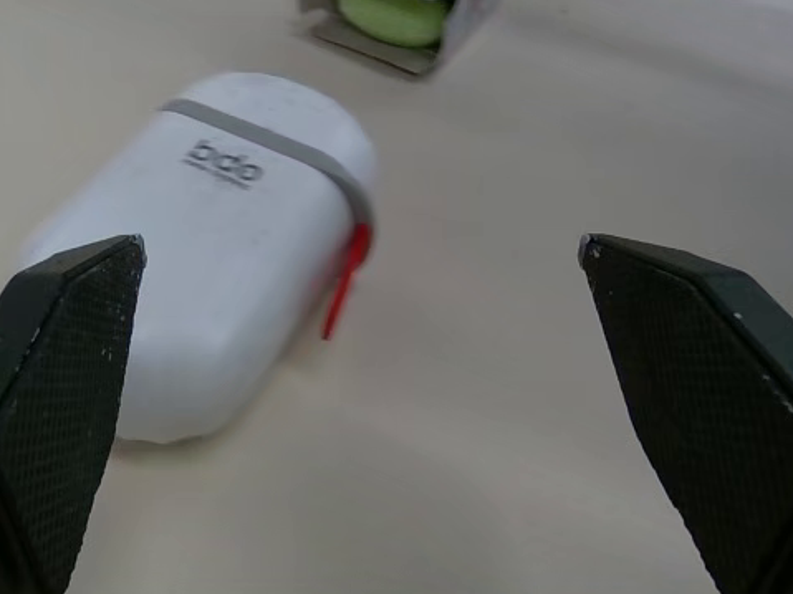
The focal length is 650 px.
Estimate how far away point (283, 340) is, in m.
0.152
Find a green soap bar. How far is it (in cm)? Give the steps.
Position in the image: (404, 22)
Edge pixels: (336, 4), (442, 28)
Size in pixels = sqrt((442 - 336)^2 + (28 - 4)^2) = 109 px
Physical size: about 4.7 cm
Depth = focal length * physical size / size in pixels = 650 * 4.7 / 109 = 28.0 cm
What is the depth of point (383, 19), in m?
0.268
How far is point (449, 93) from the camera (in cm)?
26.4
